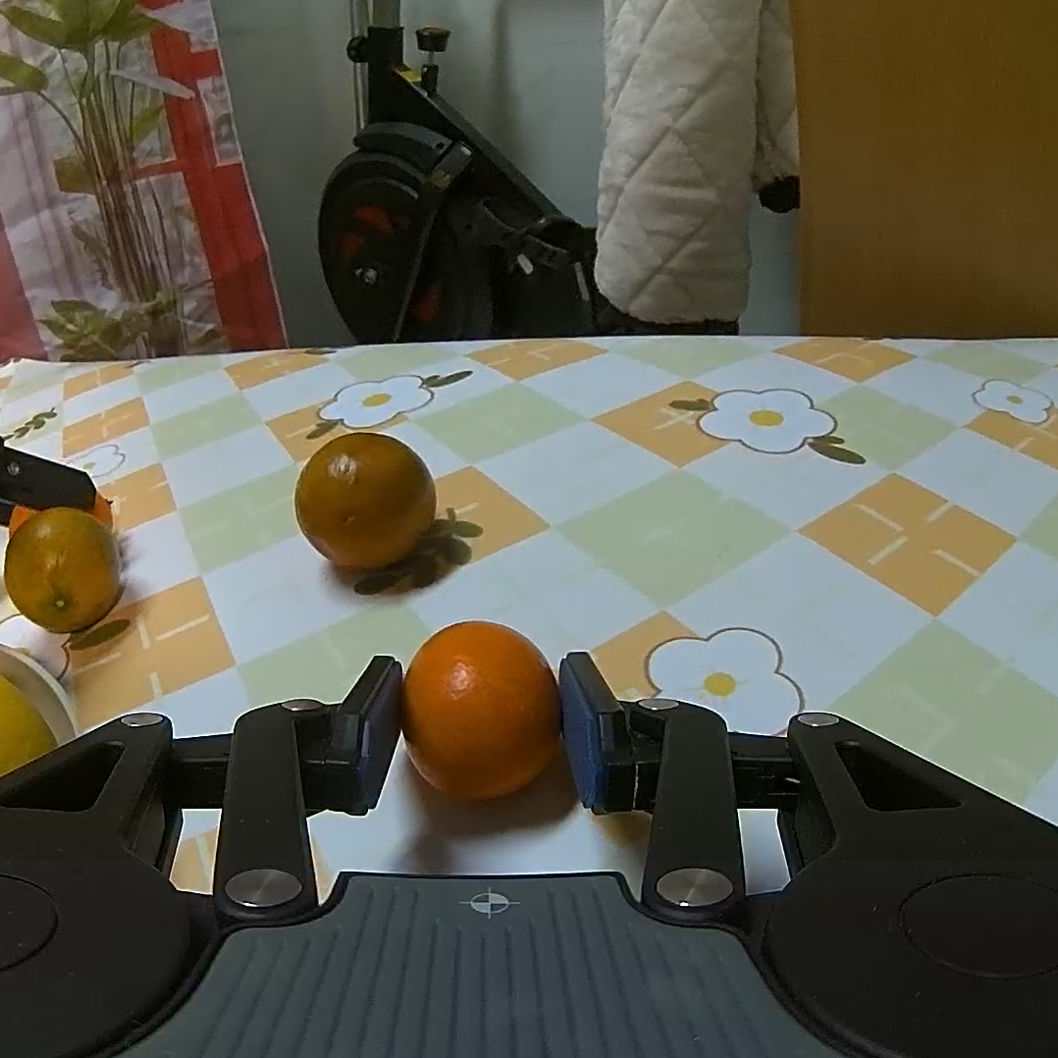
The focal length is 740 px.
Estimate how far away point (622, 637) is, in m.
0.196
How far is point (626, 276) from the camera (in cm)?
70.6
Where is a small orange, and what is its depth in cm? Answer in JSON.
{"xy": [478, 704], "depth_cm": 12.7}
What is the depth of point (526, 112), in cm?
125.6
